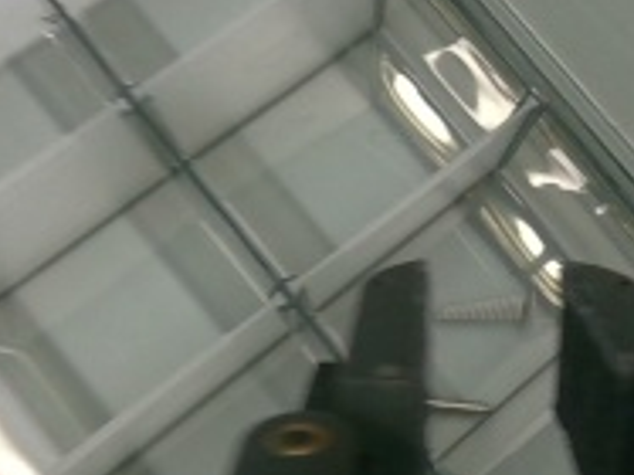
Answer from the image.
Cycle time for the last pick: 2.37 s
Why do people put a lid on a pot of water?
A lid traps heat, so the water boils faster.
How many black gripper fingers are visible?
Two black gripper fingers are visible.
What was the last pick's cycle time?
The last pick's cycle time was 2.37 s.
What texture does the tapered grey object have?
Ridged, like screw threads
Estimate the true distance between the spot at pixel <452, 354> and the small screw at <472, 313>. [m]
0.011
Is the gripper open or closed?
Open
